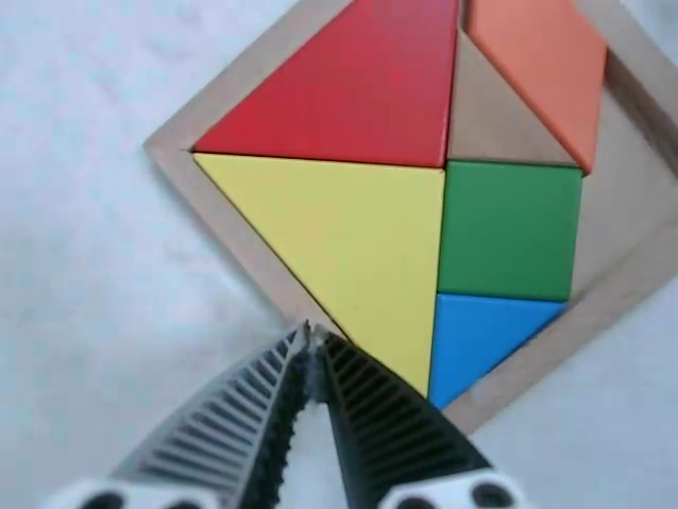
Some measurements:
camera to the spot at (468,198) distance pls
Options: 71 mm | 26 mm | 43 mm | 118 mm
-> 118 mm
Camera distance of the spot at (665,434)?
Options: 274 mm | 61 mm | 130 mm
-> 130 mm
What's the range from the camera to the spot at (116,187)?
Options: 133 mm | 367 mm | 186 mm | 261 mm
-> 133 mm
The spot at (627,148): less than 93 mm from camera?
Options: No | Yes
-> No
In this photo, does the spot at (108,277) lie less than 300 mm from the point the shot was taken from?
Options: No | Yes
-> Yes
